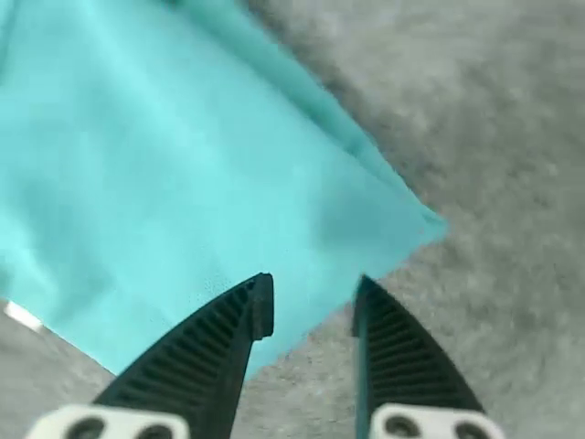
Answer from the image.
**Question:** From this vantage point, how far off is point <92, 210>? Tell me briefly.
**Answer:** It's 0.163 meters away.

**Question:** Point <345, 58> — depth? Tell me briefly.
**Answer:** About 0.135 meters.

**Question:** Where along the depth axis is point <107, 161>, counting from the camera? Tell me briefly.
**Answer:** Approximately 0.153 meters.

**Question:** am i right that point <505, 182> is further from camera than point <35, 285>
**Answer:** No.

